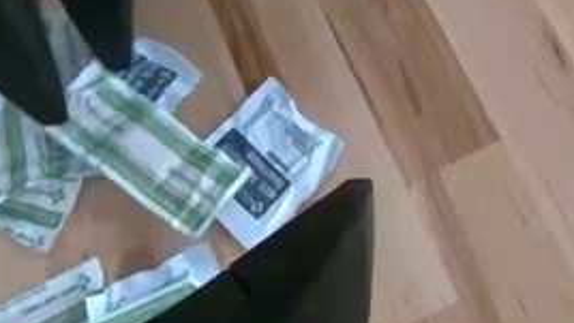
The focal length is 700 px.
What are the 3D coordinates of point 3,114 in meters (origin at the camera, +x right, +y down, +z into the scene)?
(-0.116, -0.021, 0.320)

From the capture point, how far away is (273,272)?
3.04 inches

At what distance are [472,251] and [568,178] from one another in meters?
0.05

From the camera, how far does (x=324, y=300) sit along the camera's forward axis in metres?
0.08

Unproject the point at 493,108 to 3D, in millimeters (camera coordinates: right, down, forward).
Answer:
(86, -22, 280)

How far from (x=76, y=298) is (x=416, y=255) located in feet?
0.43

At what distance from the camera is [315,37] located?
1.000 feet

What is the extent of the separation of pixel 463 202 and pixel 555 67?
0.07 meters

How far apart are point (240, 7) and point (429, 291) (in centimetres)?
14.8

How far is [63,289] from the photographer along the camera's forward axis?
0.970 feet

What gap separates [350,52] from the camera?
0.984 feet

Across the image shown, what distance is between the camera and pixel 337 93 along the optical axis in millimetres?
296

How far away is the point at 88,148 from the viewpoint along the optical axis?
0.31 meters

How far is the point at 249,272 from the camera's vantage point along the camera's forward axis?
3.06 inches

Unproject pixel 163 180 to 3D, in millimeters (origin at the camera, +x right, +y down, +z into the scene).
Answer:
(-47, 7, 299)

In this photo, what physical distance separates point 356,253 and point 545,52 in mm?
224

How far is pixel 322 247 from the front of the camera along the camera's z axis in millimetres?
82

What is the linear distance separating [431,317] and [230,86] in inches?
5.00

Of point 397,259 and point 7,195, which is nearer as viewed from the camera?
point 397,259
